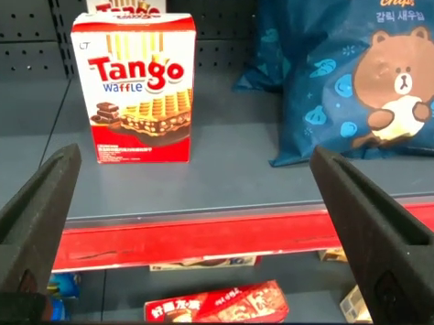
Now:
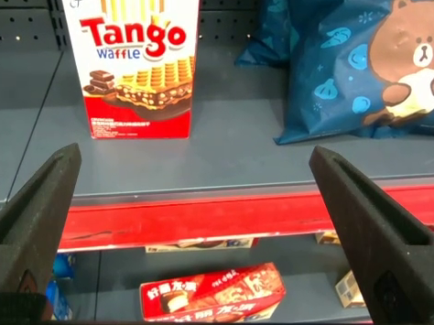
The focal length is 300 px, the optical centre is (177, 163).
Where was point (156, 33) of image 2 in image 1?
[156, 69]
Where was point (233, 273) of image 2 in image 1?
[236, 291]
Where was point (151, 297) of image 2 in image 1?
[155, 315]
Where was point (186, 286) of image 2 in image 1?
[189, 304]
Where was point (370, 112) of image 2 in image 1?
[357, 136]
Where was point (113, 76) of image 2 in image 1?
[117, 107]
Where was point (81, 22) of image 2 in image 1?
[89, 61]
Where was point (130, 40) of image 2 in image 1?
[133, 76]
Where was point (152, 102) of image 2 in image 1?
[154, 130]
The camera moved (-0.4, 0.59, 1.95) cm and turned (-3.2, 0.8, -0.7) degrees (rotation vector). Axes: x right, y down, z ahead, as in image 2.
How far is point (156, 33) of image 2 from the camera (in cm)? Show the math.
Match in image 1: (156, 69)
Lens distortion: small
With the camera's turn undone = (156, 69) rotated by (3.2, -0.8, 0.7) degrees = (153, 50)
Shift in y = 50 - 33 = 17 px
Pixels from centre = 50 - 163 = -113 px
Depth = (focal length * move down - pixels from centre * move ahead) / shift = (300 * 0.59 - (-113) * 1.95) / 17 = (177 - (-220.35)) / 17 = 397.35 / 17 = 23.4 cm
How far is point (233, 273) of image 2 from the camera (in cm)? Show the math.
Match in image 1: (236, 291)
Lens distortion: small
With the camera's turn undone = (236, 291) rotated by (3.2, -0.8, 0.7) degrees = (229, 272)
Shift in x = 229 - 233 = -4 px, too small to triangulate
Estimated depth ~ 53.1 cm
